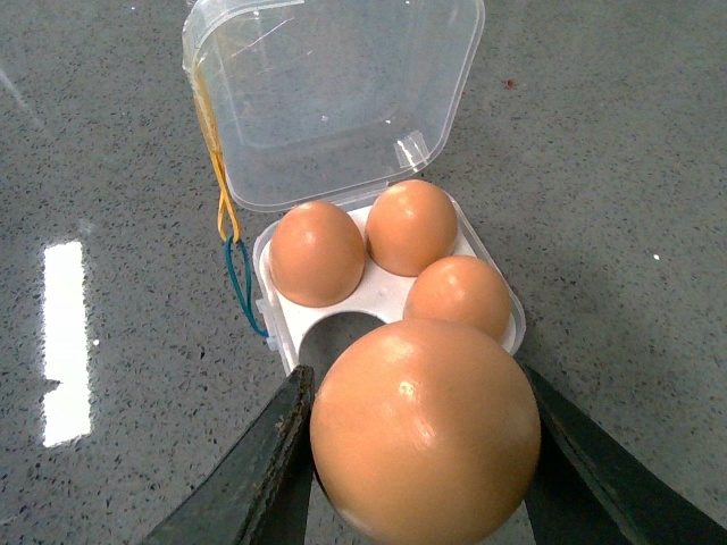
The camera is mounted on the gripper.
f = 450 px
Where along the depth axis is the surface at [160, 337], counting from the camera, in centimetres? 21.9 cm
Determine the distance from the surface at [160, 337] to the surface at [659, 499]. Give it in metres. 0.210 m
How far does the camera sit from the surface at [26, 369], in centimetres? 20.9 cm
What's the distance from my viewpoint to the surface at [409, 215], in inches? 7.6 in
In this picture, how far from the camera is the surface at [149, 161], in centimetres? 28.4 cm
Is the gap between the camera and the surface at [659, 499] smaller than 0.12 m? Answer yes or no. yes
